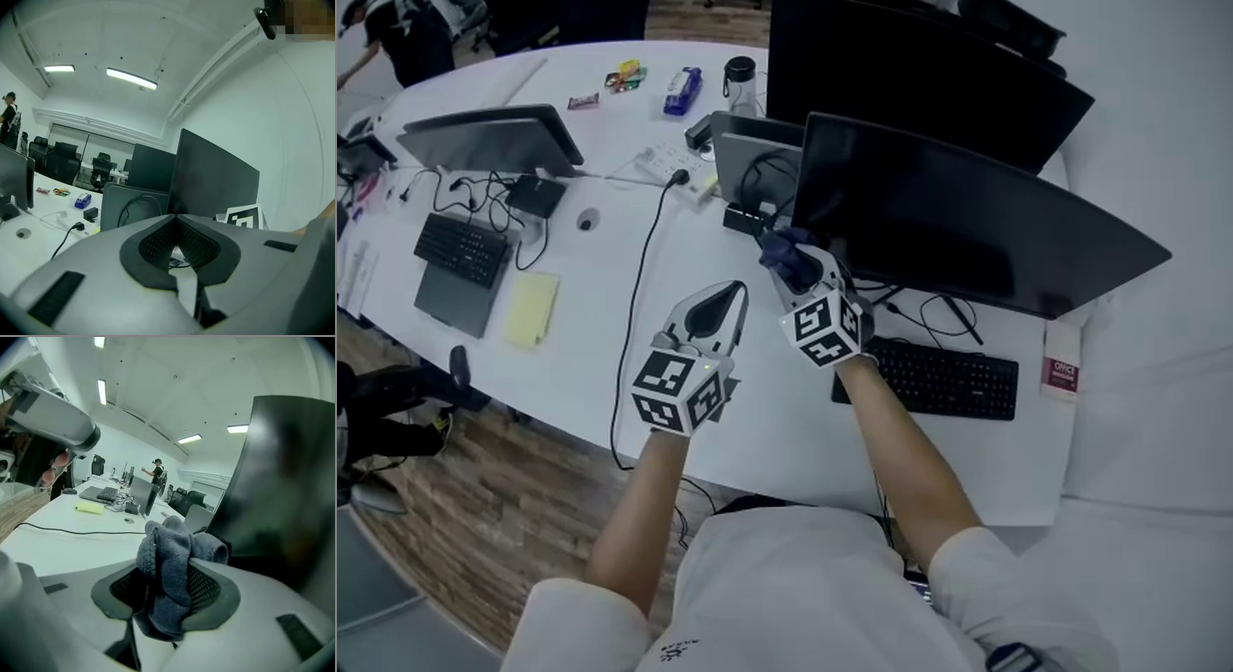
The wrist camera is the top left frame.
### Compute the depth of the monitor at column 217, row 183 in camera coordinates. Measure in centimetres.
30.2 centimetres

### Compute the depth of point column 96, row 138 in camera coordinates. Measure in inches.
122.5 inches

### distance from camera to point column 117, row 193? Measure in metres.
0.326 metres

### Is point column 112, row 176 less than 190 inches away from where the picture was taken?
yes

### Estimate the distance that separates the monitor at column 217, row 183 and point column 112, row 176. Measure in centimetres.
322.0 centimetres

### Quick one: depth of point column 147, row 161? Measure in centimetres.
52.1 centimetres

